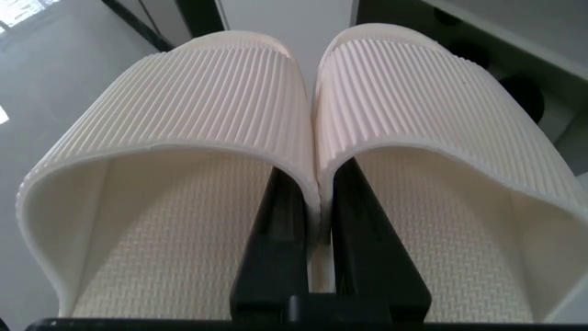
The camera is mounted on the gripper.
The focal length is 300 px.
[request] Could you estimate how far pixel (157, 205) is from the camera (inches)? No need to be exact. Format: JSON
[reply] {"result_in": 6}
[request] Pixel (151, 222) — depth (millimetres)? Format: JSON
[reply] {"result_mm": 162}
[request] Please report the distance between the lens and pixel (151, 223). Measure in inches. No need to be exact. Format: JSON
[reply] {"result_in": 6}
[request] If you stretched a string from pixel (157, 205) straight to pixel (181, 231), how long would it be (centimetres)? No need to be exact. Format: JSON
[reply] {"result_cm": 2}
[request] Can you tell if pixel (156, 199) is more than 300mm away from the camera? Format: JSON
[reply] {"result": false}
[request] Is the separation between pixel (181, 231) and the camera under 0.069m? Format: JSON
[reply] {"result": false}
